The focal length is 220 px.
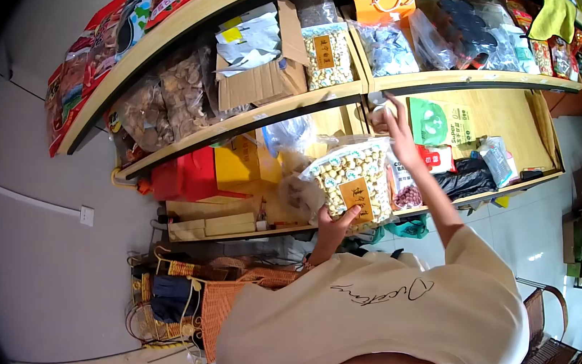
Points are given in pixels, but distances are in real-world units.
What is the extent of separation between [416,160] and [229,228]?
0.91 m

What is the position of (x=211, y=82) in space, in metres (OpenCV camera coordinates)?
(-0.216, -0.270, 0.526)

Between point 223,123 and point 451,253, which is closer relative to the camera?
point 451,253

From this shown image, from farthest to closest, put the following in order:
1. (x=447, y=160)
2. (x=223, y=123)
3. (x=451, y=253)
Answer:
1. (x=447, y=160)
2. (x=223, y=123)
3. (x=451, y=253)

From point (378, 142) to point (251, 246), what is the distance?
1488 millimetres

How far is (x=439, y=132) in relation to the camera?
2.599ft

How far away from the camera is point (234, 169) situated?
77.5cm

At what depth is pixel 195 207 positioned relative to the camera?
116.8 centimetres

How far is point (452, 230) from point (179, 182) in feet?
3.18

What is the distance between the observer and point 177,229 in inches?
44.35

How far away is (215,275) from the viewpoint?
105.7 cm

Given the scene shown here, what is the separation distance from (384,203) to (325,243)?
0.14 meters

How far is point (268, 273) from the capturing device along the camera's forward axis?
89.6 cm

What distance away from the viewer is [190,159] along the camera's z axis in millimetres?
896

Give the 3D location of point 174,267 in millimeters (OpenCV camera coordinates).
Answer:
(-532, 376, 844)

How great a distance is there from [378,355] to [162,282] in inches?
37.29

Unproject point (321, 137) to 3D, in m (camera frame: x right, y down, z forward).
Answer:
(0.131, -0.193, 0.935)

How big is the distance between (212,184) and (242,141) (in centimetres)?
21.7

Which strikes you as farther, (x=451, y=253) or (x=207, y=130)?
(x=207, y=130)

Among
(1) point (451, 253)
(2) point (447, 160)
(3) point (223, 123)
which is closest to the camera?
(1) point (451, 253)

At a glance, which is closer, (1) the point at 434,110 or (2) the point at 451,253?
(2) the point at 451,253

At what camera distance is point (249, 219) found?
1023 millimetres

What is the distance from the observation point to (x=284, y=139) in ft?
2.88
